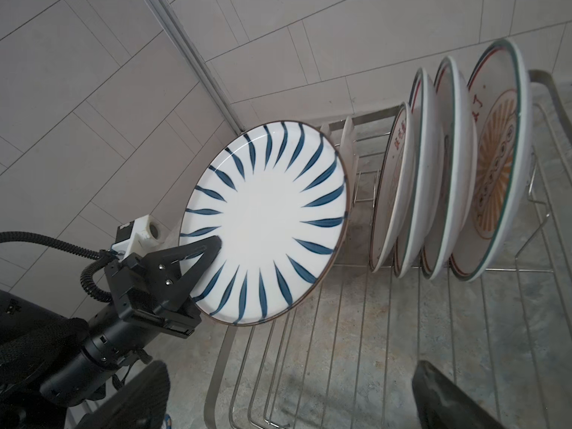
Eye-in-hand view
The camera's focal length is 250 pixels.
Q: Would you say the spot at (220, 158) is behind the spot at (281, 194), depth-wise, from the camera's view? Answer in JSON.
A: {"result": true}
Q: the depth at the spot at (43, 332), in inches? Answer in JSON.
A: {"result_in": 8.1}
Q: Is the spot at (117, 44) more than 40 in from where the picture was taken? Answer in JSON.
A: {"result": false}
Q: From the camera's point of view, which is nearer: the spot at (481, 424) or the spot at (321, 79)? Answer in JSON.
A: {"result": "spot at (481, 424)"}
Q: Distance between the spot at (117, 44) and the spot at (321, 79) please
Give it in inches. Answer in JSON.
A: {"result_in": 18.8}
Q: Estimate the distance from the camera to the spot at (401, 8). Give it in inches. Answer in JSON.
A: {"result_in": 17.8}
